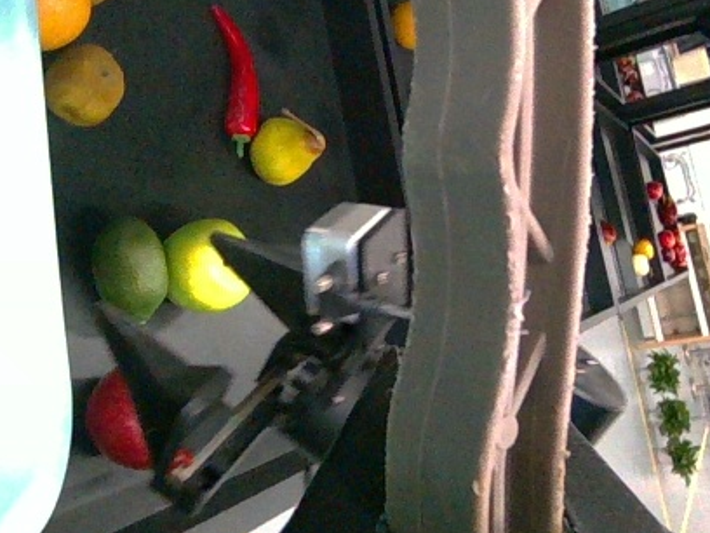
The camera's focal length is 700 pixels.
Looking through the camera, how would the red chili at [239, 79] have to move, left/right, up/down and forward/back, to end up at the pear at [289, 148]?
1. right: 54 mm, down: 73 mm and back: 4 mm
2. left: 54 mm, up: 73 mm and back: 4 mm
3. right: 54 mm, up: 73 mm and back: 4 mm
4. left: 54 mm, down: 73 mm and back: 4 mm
1.
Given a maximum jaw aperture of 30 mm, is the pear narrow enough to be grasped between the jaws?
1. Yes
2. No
2.
